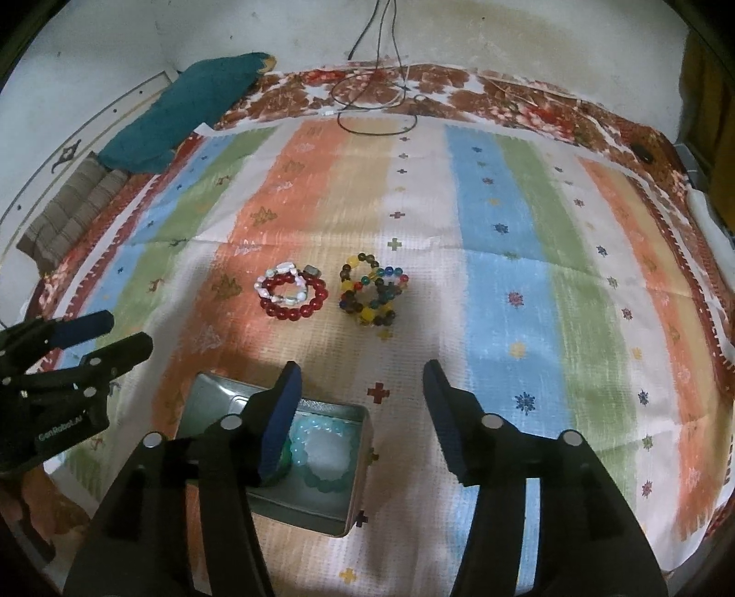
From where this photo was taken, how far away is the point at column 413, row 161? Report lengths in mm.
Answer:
Looks like 433 millimeters.
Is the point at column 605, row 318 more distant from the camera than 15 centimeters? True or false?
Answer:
true
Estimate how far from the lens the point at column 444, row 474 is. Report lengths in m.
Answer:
0.192 meters from the camera.
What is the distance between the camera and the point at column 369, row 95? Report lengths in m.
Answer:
The depth is 0.609 meters.
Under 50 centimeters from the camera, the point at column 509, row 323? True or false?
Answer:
true
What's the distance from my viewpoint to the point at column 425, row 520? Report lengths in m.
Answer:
I'd estimate 0.171 meters.
